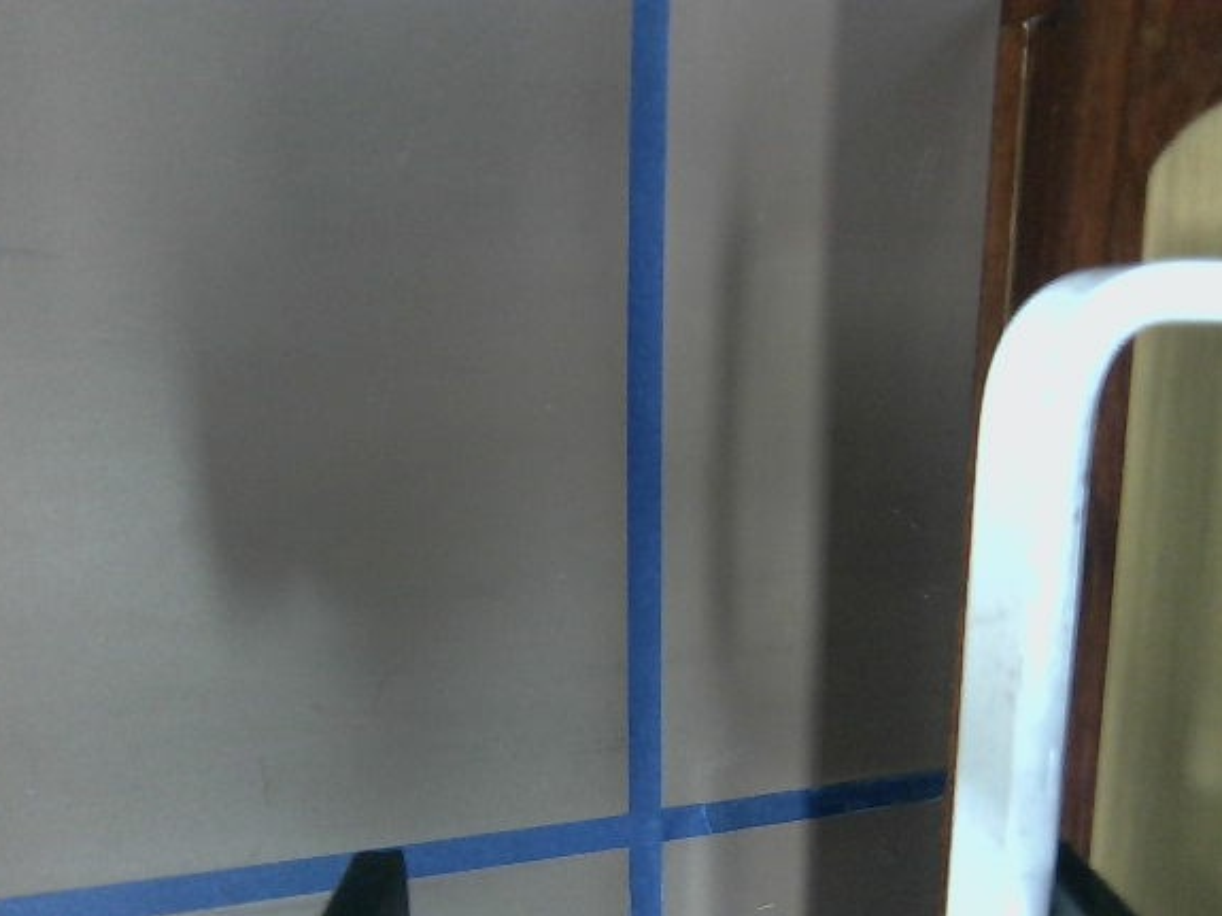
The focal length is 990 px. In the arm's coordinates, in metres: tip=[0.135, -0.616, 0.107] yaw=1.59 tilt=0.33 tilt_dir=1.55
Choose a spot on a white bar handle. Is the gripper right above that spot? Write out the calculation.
White bar handle: at (1065, 338)
Spot straight below the gripper: (542, 681)
Error right in the picture ≈ 0.036 m
Error up in the picture ≈ 0.082 m
Picture right, in the arm's axes = (cos(yaw), sin(yaw)) = (cos(1.59), sin(1.59)) = (-0.019, 1.000)
Picture up, in the arm's axes = (-sin(yaw), cos(yaw)) = (-1.000, -0.019)
Move = error right × picture right + error up × picture up = 0.036 × (-0.019, 1.000) + 0.082 × (-1.000, -0.019) = (-0.083, 0.034) m
Target = tip + move = (0.135, -0.616) + (-0.083, 0.034) = (0.052, -0.582) m
Distance to move = √((-0.083)² + 0.034²) = 0.090 m
Lined up (within 0.02 m)? 0.090 ≥ 0.02, so no
